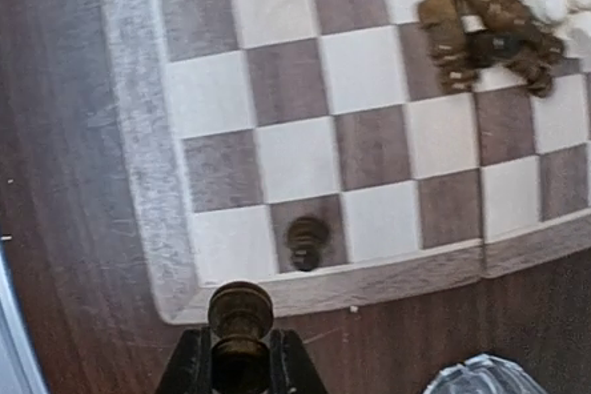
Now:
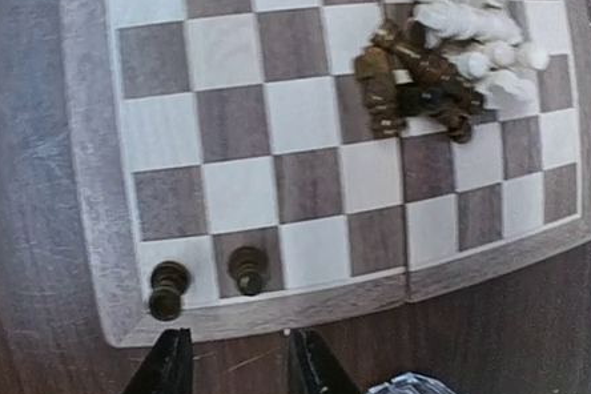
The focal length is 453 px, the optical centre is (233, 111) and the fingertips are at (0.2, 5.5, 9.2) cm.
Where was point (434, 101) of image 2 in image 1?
[508, 50]
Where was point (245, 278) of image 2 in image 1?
[302, 252]
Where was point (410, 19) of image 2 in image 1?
out of view
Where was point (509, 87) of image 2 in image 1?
out of view
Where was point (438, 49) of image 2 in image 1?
out of view
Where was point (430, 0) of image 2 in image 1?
out of view
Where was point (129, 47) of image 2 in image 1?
[172, 6]
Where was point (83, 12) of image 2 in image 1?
out of view
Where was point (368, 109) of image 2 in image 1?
[435, 61]
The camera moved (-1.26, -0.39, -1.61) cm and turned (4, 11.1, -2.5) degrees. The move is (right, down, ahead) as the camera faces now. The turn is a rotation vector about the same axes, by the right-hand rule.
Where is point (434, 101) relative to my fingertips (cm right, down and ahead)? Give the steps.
Match in image 1: (508, 50)
Lens distortion: too large to triangulate
Estimated depth ≈ 17.1 cm
Right of the camera ≈ 8.1 cm
Down from the camera ≈ -0.4 cm
Offset = (right, down, depth) − fingertips = (8.1, -0.4, 17.1) − (0.2, 5.5, 9.2) = (7.9, -5.9, 7.9) cm
If I closed now, would that point be between the fingertips? no
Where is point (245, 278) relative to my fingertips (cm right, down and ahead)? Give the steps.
Match in image 1: (302, 252)
Lens distortion: small
Corrected for the turn = (302, 252) rotated by (-4, -11.1, 2.5) degrees = (207, 287)
Parallax in x = 207 − 245 = -38 px
Pixels from centre = 207 − 233 = -26 px
Depth = (focal length × move right − pixels from centre × move ahead) / parallax = (453 × (-1.26) − (-26) × (-1.61)) / (-38) = (-570.78 − 41.86) / (-38) = -612.64 / (-38) = 16.1 cm
Right of the camera ≈ 0.5 cm
Down from the camera ≈ 6.3 cm
Offset = (right, down, depth) − fingertips = (0.5, 6.3, 16.1) − (0.2, 5.5, 9.2) = (0.3, 0.8, 6.9) cm
If I closed now, would that point be between the fingertips? no
